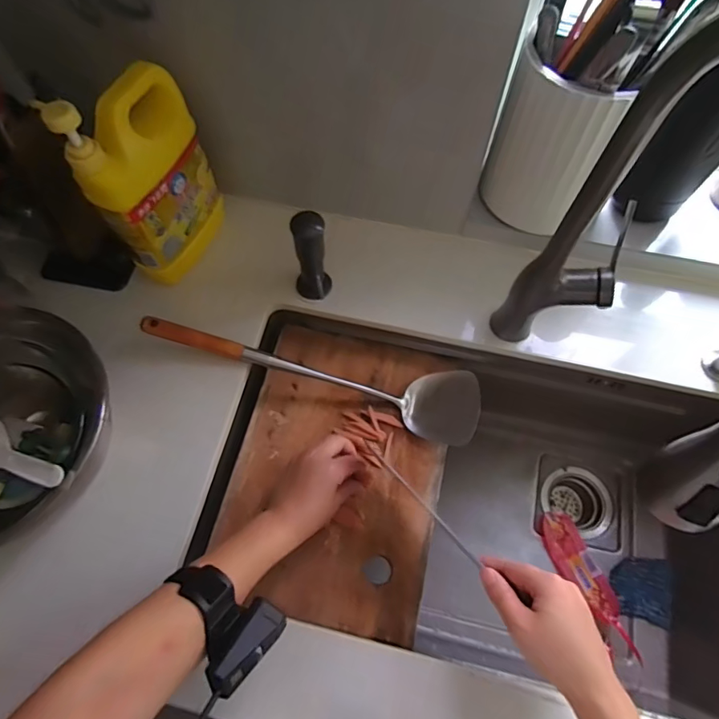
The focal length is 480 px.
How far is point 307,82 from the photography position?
1.993 ft

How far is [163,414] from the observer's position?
0.60 metres

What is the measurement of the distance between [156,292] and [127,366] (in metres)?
0.10

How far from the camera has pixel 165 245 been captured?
0.57 m

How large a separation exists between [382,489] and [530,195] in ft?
1.27

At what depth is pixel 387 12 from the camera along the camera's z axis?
23.14 inches

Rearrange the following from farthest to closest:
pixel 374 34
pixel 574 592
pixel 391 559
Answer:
pixel 374 34
pixel 391 559
pixel 574 592

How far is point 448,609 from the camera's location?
25.77 inches

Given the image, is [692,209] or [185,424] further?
[692,209]

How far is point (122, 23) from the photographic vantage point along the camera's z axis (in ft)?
1.53

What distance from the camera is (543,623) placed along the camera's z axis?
37.7 cm

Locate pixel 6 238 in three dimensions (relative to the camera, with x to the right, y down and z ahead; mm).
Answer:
(-361, -124, 487)

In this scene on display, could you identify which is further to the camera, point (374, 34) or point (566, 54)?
point (374, 34)

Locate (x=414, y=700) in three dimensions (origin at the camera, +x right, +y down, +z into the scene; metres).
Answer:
(0.051, 0.319, 0.445)

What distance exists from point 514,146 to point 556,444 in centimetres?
45.1

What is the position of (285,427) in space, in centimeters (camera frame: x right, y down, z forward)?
(-9.4, 8.6, 60.5)

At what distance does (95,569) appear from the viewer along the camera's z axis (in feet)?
1.76

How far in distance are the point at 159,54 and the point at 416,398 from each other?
1.565 feet

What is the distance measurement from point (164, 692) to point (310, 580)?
0.660 ft

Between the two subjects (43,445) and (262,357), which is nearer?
(43,445)

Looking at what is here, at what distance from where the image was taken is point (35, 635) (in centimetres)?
49.2

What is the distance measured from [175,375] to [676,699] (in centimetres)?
75.8

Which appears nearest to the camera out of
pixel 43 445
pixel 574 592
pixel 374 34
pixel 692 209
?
pixel 574 592
